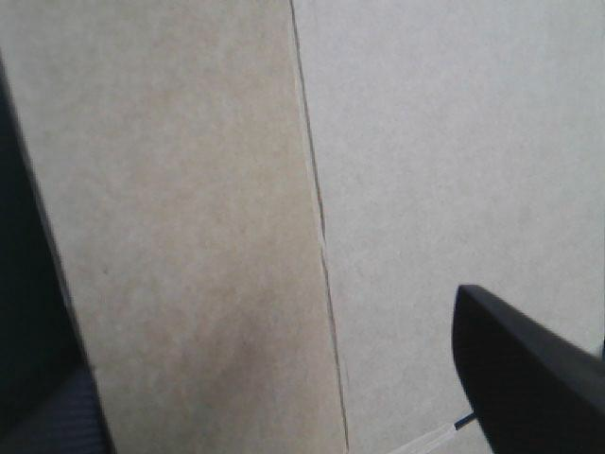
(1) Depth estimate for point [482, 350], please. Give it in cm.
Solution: 10.3 cm
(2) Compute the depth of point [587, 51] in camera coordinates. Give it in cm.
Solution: 24.0 cm
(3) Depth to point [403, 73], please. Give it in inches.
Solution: 7.4 in
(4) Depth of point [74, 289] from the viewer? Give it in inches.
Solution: 3.3 in
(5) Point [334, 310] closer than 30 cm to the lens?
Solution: yes
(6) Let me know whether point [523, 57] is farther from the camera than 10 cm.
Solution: yes
